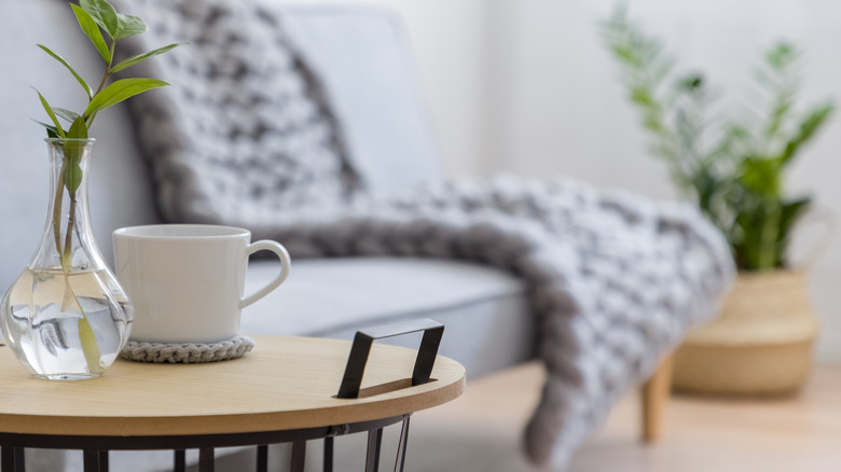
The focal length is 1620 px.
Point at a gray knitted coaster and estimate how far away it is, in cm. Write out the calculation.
Pixel: (188, 351)
Opposite edges: (120, 354), (253, 347)
Apparent size = √((253 - 120)² + (354 - 347)²) = 133 px
True size ≈ 9.0 cm
Depth = focal length × true size / apparent size = 1620 × 9.0 / 133 = 109.6 cm
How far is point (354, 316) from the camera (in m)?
1.416
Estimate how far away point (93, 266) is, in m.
1.062
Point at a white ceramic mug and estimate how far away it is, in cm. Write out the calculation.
Pixel: (189, 278)
Opposite edges: (120, 282), (288, 274)
Apparent size = √((288 - 120)² + (282 - 274)²) = 168 px
True size ≈ 11.4 cm
Depth = focal length × true size / apparent size = 1620 × 11.4 / 168 = 109.9 cm
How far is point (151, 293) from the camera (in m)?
1.091
